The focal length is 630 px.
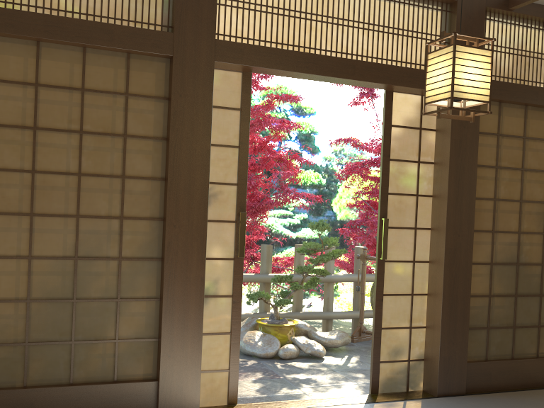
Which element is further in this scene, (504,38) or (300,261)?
(300,261)

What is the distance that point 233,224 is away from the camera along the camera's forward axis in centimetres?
420

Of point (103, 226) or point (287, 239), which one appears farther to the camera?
point (287, 239)

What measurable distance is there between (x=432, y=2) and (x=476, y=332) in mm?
2499

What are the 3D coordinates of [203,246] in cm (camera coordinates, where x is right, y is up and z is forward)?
(-43, -26, 393)

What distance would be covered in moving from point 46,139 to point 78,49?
0.57 m

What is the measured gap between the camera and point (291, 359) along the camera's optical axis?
5.95 m

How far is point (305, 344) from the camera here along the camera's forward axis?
602cm

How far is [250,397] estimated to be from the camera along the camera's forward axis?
470 centimetres

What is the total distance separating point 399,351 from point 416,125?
1.70m

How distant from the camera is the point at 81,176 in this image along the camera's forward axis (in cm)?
376

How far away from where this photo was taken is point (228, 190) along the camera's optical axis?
13.8ft

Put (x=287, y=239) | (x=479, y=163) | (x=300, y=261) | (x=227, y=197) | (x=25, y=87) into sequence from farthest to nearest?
(x=287, y=239) → (x=300, y=261) → (x=479, y=163) → (x=227, y=197) → (x=25, y=87)

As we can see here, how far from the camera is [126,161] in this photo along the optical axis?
385 cm

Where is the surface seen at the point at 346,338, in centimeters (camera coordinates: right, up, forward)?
(76, -139, 641)

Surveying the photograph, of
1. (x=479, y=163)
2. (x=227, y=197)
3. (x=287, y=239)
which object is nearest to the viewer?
(x=227, y=197)

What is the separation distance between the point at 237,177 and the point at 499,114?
7.00 feet

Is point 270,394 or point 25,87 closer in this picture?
point 25,87

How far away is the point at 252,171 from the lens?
7.99m

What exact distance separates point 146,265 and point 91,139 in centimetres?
83

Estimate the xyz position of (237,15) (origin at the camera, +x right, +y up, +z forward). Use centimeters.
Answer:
(-22, 121, 408)

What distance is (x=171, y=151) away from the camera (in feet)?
12.6

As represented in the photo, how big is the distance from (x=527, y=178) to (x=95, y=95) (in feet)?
10.9
